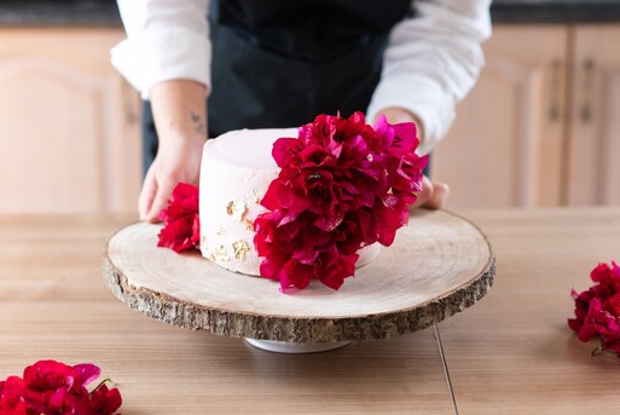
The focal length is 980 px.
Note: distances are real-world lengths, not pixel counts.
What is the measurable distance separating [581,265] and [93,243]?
2.06 ft

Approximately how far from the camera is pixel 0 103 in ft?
7.85

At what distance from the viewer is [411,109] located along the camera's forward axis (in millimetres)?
1379

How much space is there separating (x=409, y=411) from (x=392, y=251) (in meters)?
0.22

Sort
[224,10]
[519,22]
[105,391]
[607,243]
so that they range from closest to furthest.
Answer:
[105,391] < [607,243] < [224,10] < [519,22]

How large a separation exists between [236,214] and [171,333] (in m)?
0.16

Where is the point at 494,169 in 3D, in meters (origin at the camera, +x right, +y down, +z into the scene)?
(0.46, -0.09, 2.44)

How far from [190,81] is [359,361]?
0.54 meters

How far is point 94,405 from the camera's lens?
0.80 metres

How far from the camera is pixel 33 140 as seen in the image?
2.40 metres

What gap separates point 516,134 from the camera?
241cm

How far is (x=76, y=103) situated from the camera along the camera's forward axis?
2.38m

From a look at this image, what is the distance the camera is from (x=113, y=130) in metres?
2.40

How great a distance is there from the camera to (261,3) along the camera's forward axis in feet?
4.99

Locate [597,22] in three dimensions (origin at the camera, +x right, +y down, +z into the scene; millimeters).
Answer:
(686, -441, 2338)

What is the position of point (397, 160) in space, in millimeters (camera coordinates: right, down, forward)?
(77, -42, 867)

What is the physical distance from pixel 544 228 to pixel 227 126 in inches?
23.0

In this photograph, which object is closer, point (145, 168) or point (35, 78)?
point (145, 168)

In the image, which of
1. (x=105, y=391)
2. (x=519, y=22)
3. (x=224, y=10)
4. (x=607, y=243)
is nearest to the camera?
(x=105, y=391)

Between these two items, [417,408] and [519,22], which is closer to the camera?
[417,408]

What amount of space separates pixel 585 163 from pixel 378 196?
1.70 metres

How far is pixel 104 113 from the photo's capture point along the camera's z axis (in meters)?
2.40

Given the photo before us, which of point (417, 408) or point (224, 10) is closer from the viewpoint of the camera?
point (417, 408)
